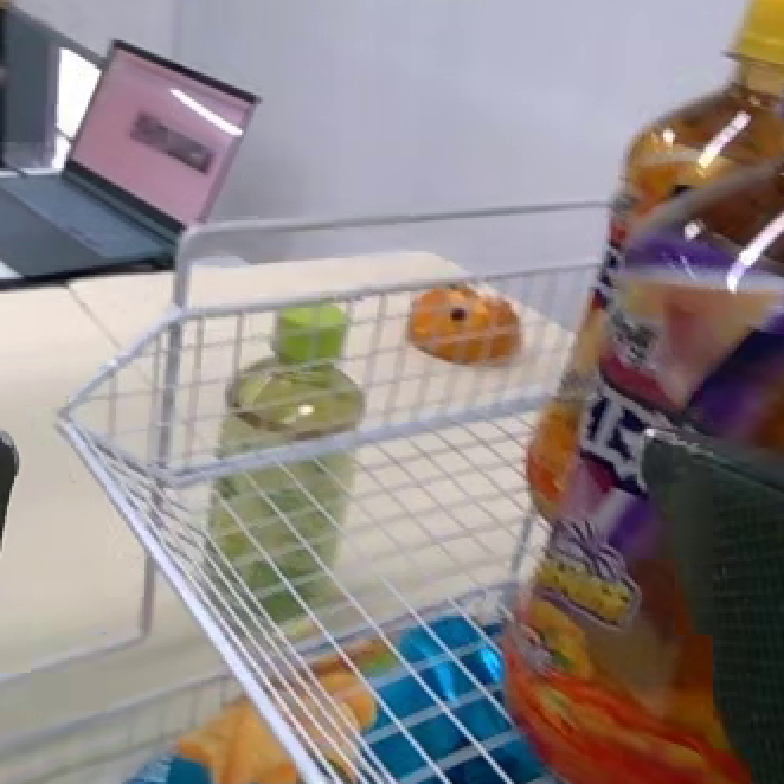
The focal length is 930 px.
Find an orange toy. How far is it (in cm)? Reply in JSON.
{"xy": [460, 323], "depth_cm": 68.8}
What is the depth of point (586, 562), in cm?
18.7
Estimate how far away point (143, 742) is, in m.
0.375
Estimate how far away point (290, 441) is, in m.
0.354
